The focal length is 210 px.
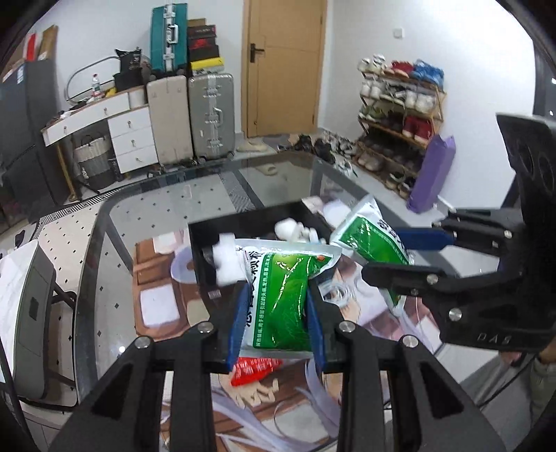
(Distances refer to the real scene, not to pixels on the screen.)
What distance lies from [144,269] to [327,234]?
0.290 m

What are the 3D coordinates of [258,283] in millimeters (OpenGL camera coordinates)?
(-10, -29, -115)

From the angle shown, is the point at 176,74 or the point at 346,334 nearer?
the point at 346,334

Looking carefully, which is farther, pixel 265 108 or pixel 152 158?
pixel 265 108

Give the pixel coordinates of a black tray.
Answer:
(198,251)

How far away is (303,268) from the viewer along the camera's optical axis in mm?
119

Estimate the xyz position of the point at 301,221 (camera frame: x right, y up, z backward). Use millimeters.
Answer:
(39, 16, -335)

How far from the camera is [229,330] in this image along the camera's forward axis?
0.079 metres

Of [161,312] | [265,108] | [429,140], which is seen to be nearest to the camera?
[161,312]

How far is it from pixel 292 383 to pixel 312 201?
1.191 feet

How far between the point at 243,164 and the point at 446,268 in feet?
2.040

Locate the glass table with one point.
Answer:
[114, 243]

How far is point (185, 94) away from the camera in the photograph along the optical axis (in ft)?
3.984

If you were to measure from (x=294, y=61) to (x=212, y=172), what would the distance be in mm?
2011

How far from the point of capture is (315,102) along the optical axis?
2.171m

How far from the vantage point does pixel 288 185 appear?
59.5cm

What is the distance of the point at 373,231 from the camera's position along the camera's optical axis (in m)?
0.142

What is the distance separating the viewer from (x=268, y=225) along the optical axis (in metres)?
0.337

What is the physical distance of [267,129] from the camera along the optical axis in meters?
2.188
